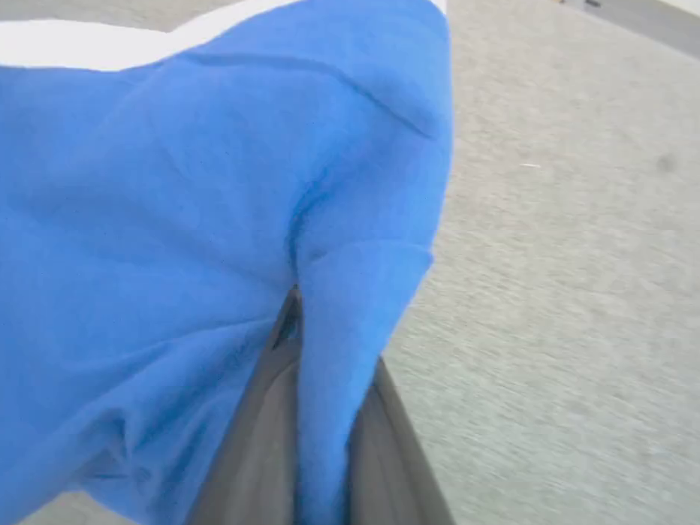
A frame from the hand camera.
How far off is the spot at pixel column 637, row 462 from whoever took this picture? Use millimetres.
140 millimetres.
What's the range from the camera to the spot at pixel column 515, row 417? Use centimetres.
14.1 centimetres.
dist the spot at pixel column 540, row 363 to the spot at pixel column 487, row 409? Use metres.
0.028 metres.
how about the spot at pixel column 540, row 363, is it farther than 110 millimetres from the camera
Yes.
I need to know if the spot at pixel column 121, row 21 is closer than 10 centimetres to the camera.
No.
